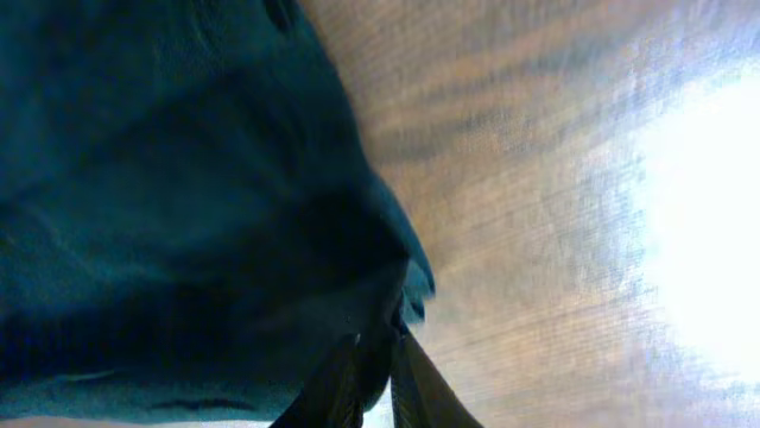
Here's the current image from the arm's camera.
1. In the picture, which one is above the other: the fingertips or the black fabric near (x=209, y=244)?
In the picture, the black fabric near (x=209, y=244) is above the fingertips.
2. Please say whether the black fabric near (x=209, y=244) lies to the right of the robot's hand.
No.
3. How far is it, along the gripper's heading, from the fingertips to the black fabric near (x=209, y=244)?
7 cm along the approach axis.
